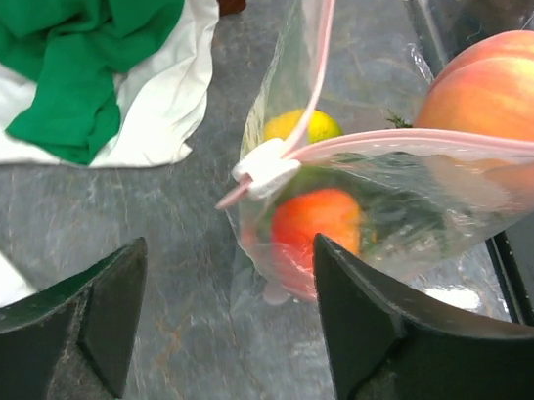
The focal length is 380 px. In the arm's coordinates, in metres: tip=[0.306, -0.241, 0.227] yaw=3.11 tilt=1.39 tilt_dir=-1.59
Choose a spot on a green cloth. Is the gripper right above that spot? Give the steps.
Green cloth: pixel (67, 25)
Spot straight below the gripper: (256, 340)
Error right in the image ≈ -0.191 m
Error up in the image ≈ 0.314 m
Image right, in the arm's axes = (cos(yaw), sin(yaw)) = (cos(3.11), sin(3.11)) = (-1.000, 0.032)
Image up, in the arm's axes = (-sin(yaw), cos(yaw)) = (-0.032, -1.000)
Move = error right · image right + error up · image up = -0.191 · (-1.000, 0.032) + 0.314 · (-0.032, -1.000) = (0.181, -0.320) m
Target = tip + move = (0.306, -0.241) + (0.181, -0.320) = (0.487, -0.561) m
Distance to move = √(0.181² + (-0.320)²) = 0.368 m
Lined up (within 0.02 m)? 0.368 ≥ 0.02, so no
